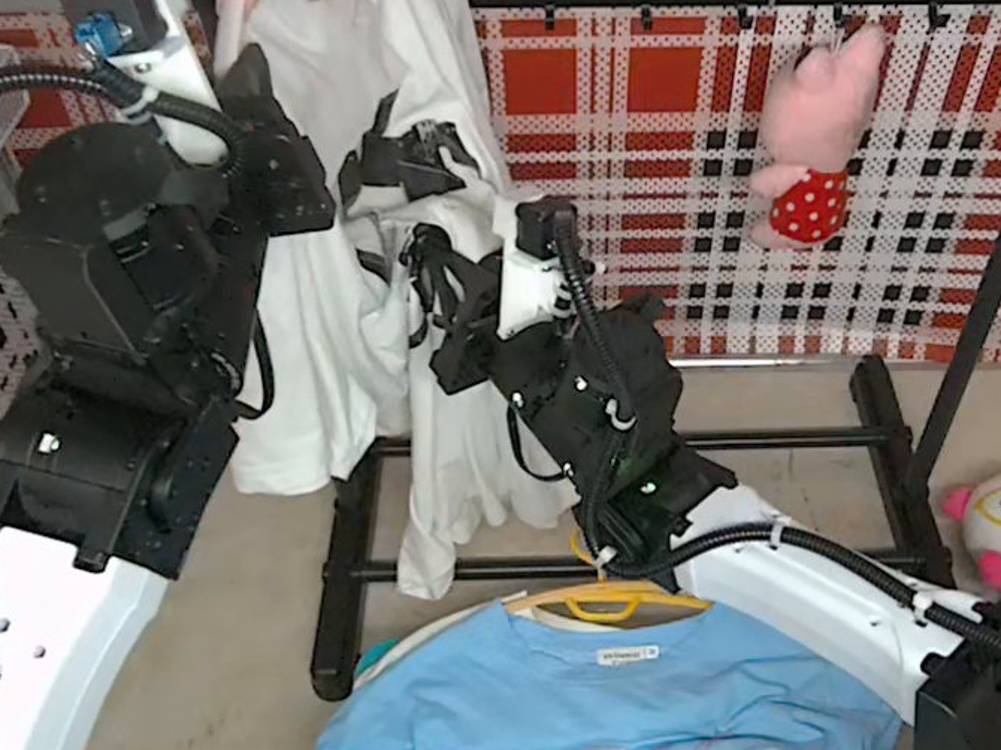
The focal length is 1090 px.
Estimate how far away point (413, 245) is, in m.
0.75
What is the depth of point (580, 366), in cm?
63.0
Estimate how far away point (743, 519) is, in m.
0.65
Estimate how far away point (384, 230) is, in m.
0.77
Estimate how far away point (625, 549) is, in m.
0.67
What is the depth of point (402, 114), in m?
0.80
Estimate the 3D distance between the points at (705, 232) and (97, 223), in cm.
84.6
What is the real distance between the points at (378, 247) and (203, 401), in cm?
33.0
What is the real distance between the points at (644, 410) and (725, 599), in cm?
12.9
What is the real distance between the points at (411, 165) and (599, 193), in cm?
35.0
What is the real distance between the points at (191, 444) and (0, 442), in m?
0.08
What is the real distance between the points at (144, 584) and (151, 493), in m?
0.04
